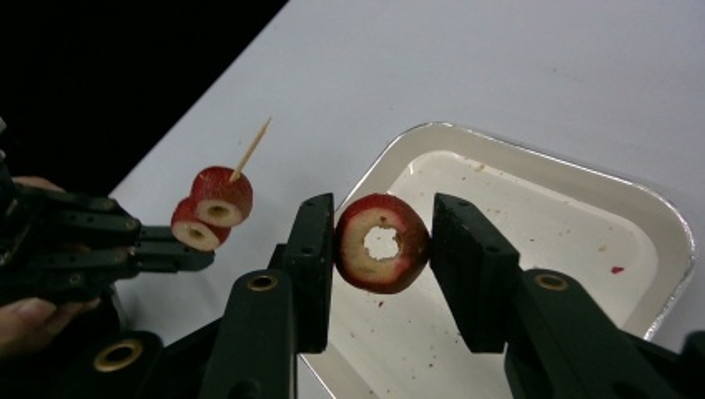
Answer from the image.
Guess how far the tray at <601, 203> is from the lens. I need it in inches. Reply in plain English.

The depth of the tray at <601, 203> is 6.2 inches.

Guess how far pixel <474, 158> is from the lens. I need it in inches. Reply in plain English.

The depth of pixel <474, 158> is 8.1 inches.

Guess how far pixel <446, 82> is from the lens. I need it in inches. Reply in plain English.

The depth of pixel <446, 82> is 10.0 inches.

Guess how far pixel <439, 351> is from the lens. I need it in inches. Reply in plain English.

The depth of pixel <439, 351> is 6.5 inches.

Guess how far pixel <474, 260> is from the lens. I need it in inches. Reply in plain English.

The depth of pixel <474, 260> is 2.9 inches.

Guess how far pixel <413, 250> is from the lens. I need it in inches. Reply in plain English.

The depth of pixel <413, 250> is 3.4 inches.

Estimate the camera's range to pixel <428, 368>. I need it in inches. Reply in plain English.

Seen from the camera, pixel <428, 368> lies at a depth of 6.5 inches.

